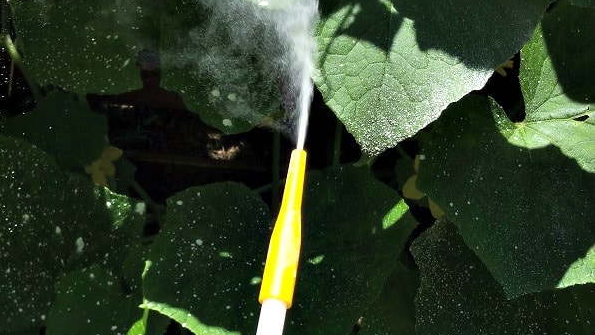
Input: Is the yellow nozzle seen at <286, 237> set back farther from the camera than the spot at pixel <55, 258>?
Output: no
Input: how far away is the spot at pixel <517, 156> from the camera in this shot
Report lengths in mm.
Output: 548 mm
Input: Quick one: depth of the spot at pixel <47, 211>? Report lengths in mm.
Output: 609 mm
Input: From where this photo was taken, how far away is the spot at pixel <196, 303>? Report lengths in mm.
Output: 554 mm
